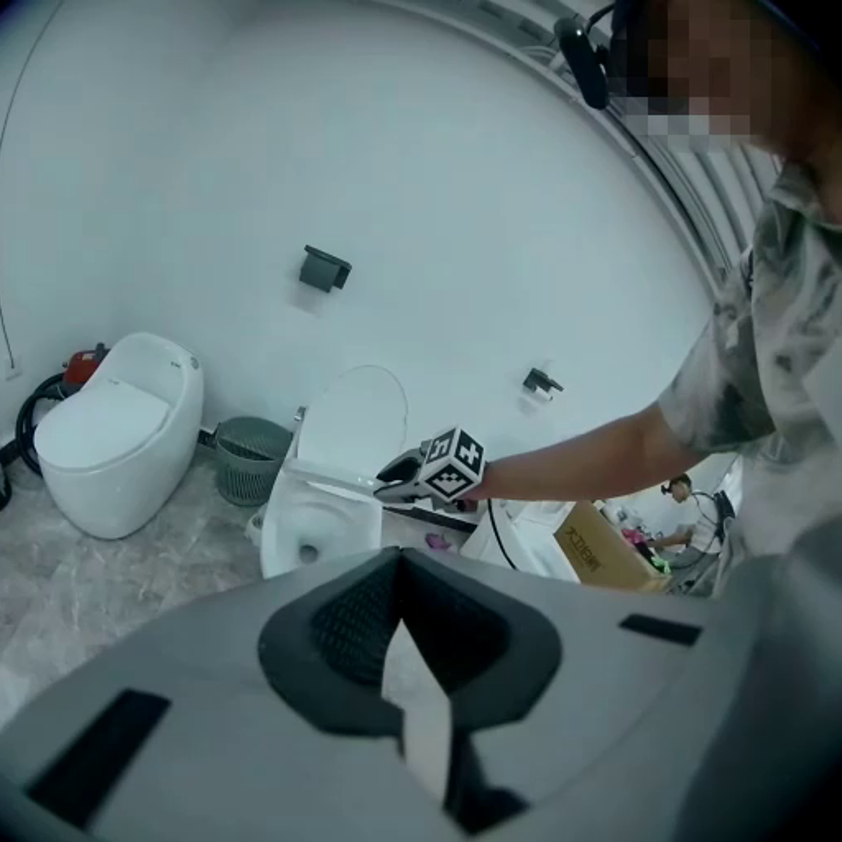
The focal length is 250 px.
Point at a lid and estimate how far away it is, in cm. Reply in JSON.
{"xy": [352, 428], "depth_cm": 85.9}
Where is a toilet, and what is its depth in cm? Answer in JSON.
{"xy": [323, 510], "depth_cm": 84.7}
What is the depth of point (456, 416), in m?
1.28
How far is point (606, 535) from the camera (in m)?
1.24
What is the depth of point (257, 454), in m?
1.25
